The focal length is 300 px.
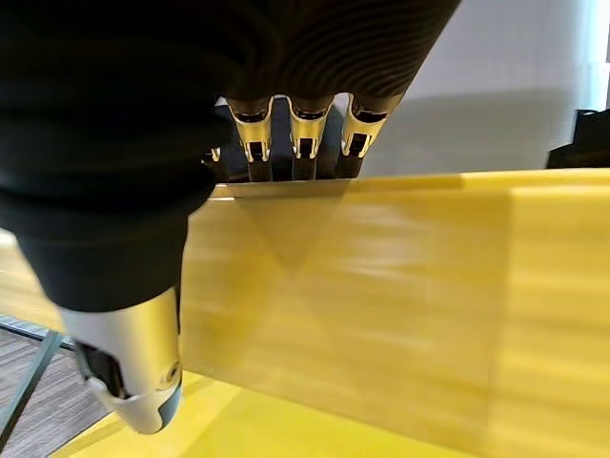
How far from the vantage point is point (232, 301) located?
0.107 meters

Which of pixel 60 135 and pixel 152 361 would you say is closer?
pixel 60 135

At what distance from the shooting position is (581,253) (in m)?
0.065

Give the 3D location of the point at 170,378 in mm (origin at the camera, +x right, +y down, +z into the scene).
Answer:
(-35, 39, 87)

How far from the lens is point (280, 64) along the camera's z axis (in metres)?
0.064

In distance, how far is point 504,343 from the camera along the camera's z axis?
0.235ft

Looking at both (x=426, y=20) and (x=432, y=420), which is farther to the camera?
(x=432, y=420)

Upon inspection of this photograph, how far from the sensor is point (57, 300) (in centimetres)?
6.6

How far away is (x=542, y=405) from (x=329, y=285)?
5.7 cm

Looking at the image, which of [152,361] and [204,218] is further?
[204,218]

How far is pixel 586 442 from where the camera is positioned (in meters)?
0.065

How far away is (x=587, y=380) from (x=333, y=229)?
0.220ft

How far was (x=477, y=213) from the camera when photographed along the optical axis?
0.241 feet

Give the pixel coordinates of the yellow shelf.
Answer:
[380,287]

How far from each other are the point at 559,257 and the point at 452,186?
0.027 m

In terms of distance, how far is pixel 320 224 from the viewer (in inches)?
3.59

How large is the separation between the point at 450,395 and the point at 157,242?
8.0 cm

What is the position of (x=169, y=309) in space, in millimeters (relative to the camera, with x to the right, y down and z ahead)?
(-31, 17, 78)
